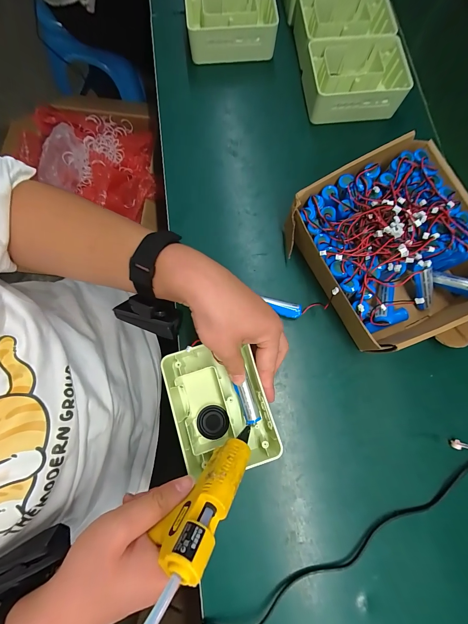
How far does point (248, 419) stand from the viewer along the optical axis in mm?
316

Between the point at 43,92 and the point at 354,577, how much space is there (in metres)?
1.757

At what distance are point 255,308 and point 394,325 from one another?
8.37 inches

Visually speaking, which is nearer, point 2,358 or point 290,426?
point 2,358

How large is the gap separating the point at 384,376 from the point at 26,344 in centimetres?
42.6

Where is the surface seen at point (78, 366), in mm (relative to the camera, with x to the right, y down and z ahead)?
(-189, 66, 327)

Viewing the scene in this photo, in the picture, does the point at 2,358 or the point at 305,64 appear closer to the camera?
the point at 2,358

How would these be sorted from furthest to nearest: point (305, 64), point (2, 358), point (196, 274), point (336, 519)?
point (305, 64) > point (336, 519) > point (2, 358) > point (196, 274)

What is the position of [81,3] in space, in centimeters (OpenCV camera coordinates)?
(-39.2, -79.3, 69.1)

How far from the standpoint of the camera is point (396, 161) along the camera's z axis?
0.328m

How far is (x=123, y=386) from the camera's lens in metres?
0.368

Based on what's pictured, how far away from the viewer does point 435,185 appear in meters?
0.322

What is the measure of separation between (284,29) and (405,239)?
0.431 meters

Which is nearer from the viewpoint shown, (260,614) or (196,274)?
(196,274)

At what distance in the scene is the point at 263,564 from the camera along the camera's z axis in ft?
1.021

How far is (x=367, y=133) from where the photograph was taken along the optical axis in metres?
0.440

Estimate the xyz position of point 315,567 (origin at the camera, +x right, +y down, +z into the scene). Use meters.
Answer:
(0.092, 0.290, 0.305)

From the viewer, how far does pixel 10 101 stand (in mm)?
1221

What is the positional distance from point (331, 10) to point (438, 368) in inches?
23.13

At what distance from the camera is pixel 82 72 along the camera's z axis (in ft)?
3.075

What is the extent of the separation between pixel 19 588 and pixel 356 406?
37.5cm

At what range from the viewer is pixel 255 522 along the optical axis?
1.054 ft

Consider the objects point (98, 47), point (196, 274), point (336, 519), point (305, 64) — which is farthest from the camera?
point (98, 47)
